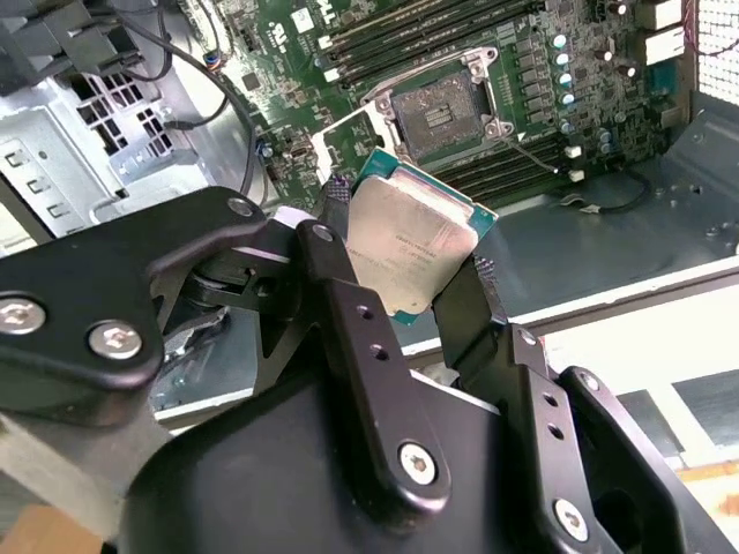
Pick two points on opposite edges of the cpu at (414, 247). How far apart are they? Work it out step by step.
Real size ≈ 4.1 cm
Endpoints: (349, 208), (455, 272)
Size in the image = √((455 − 349)² + (272 − 208)²) = 124 px
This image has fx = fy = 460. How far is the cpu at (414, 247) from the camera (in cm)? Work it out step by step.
Depth = focal length × real size ÷ size in the image = 460 × 4.1 ÷ 124 = 15.2 cm
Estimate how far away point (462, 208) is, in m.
0.141
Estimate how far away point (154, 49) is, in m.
0.338
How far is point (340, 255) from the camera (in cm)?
10.6
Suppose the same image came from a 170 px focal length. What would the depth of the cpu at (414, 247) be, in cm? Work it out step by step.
Depth = focal length × real size ÷ size in the image = 170 × 4.1 ÷ 124 = 5.6 cm
